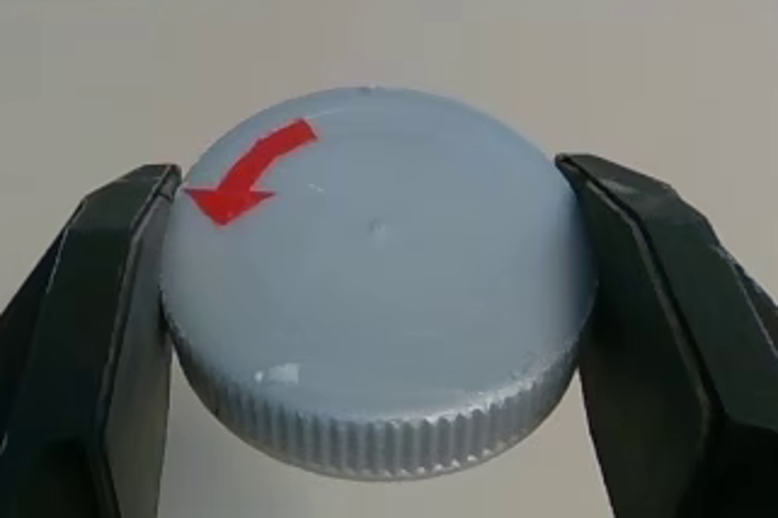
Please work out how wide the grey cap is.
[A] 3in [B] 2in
B
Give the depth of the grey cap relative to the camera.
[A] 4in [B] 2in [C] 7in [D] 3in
A
